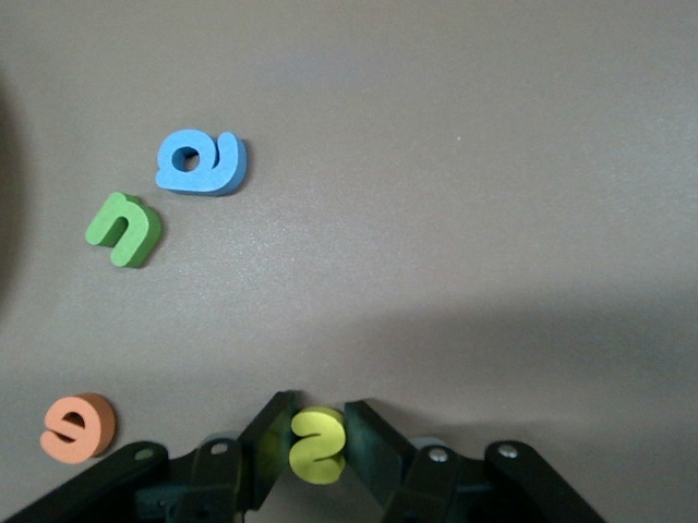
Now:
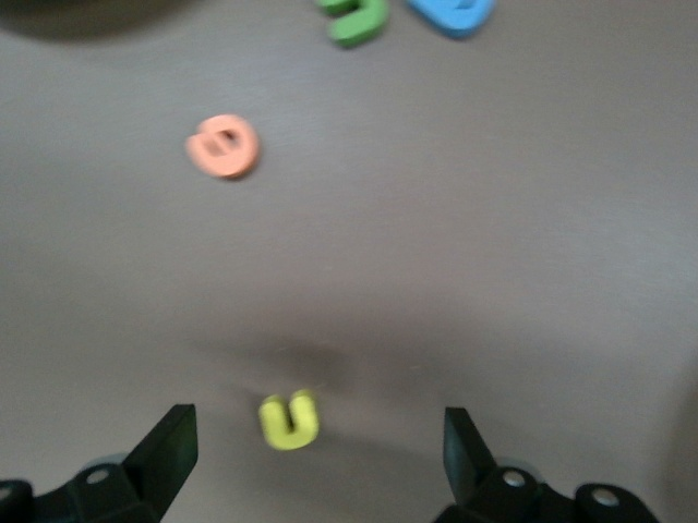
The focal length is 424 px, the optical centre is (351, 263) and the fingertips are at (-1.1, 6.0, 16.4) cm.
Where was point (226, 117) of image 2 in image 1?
[63, 400]
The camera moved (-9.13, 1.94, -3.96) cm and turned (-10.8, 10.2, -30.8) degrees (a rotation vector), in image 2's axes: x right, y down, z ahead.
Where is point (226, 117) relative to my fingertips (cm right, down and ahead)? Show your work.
Match in image 1: (63, 400)
Lens distortion: small
Corrected for the turn = (63, 400) rotated by (10.8, -10.2, 30.8) degrees = (-72, 123)
Disparity in x = -72 - 226 = -298 px
Pixels from centre = -72 - 351 = -423 px
Depth = (focal length * move right - pixels from centre * move ahead) / disparity = (424 * (-9.13) - (-423) * (-3.96)) / (-298) = (-3871.12 - 1675.08) / (-298) = -5546.2 / (-298) = 18.6 cm
Right of the camera ~ -5.6 cm
Down from the camera ~ -6.5 cm
From the fingertips = (right, down, depth) - fingertips = (-5.6, -6.5, 18.6) - (-1.1, 6.0, 16.4) = (-4.5, -12.5, 2.2) cm
Between the fingers? no
